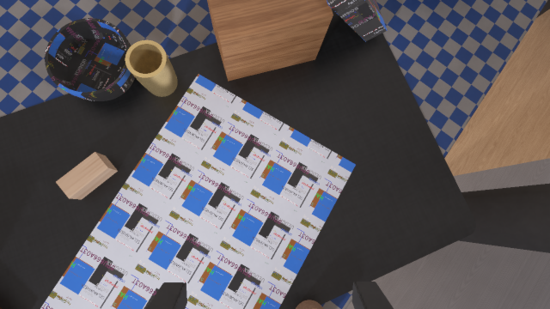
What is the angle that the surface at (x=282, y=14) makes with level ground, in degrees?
0
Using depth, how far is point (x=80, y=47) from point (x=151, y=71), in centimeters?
8.6
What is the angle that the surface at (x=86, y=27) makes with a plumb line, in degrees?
4
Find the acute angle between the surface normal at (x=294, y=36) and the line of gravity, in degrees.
90
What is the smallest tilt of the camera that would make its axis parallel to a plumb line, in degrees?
11
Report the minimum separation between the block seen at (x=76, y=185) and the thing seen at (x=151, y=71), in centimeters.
8.4
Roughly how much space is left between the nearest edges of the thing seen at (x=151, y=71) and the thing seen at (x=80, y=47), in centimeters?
0.6
